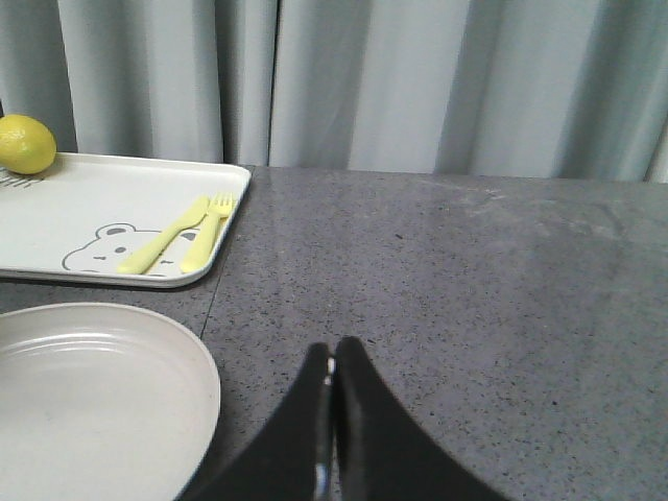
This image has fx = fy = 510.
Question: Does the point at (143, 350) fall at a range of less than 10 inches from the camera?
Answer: No.

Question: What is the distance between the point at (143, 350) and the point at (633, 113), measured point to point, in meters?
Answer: 0.676 meters.

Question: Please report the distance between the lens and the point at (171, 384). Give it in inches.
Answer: 12.7 inches.

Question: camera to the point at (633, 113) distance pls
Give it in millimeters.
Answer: 692 millimeters.

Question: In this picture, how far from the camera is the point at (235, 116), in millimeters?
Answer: 681 millimeters.

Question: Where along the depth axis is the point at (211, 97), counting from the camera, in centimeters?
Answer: 65.9 centimeters.

